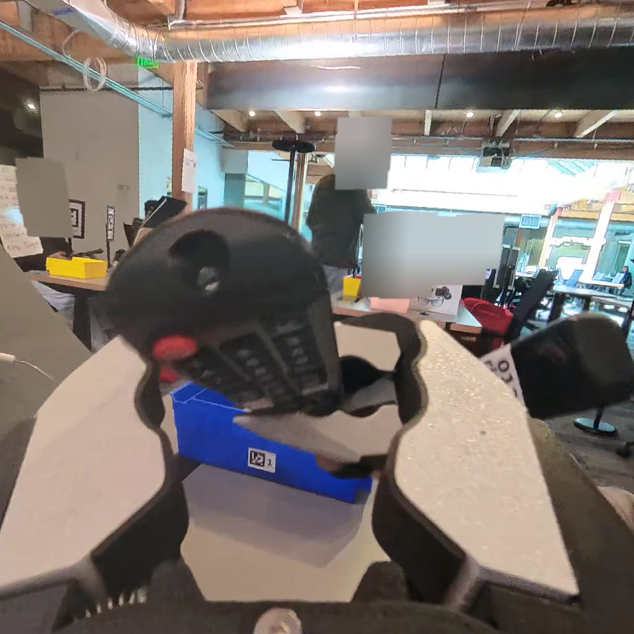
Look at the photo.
Q1. What's nearer the camera in this picture, the spot at 508,326 or the spot at 150,58?
A1. spot at 508,326

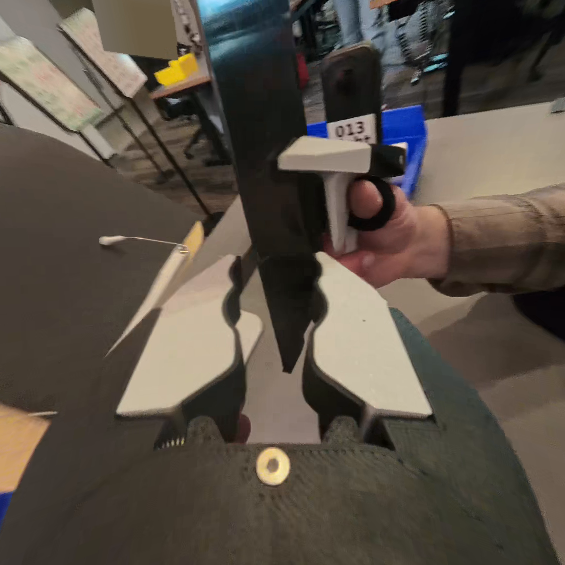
Q2. What's nearer the camera in this picture, the spot at 354,14 or the spot at 332,415?
A2. spot at 332,415

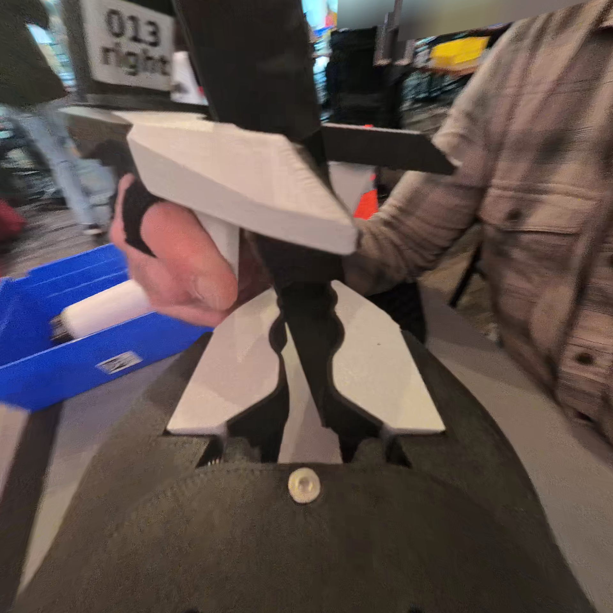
Q3. What's nearer the camera in this picture, the spot at 559,126 or the spot at 162,540?
A3. spot at 162,540

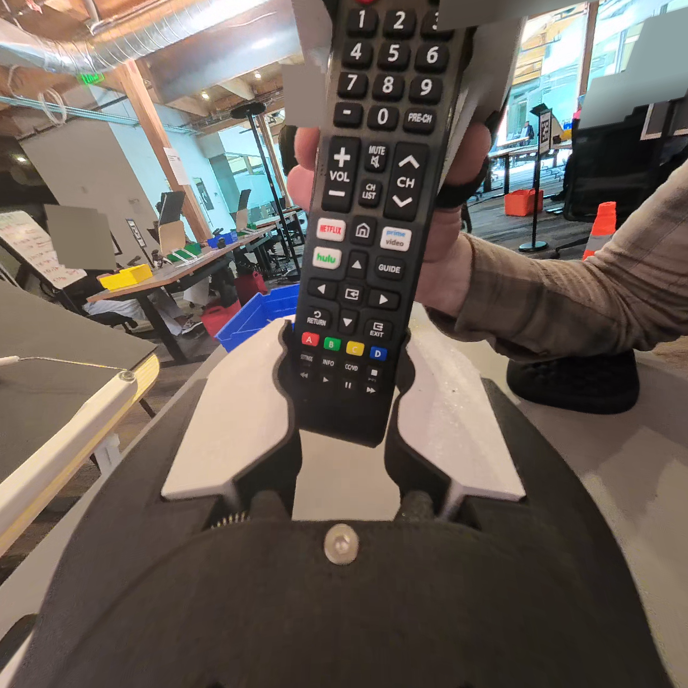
Q4. What's nearer the camera in this picture, the spot at 610,175 or the spot at 499,441?
A4. spot at 499,441

